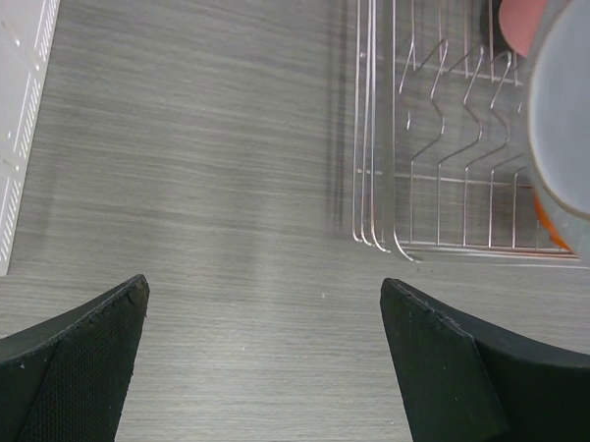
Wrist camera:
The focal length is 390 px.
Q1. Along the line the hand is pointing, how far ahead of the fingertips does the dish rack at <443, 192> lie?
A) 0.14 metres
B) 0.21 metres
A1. B) 0.21 metres

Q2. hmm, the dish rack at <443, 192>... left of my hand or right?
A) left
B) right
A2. B) right

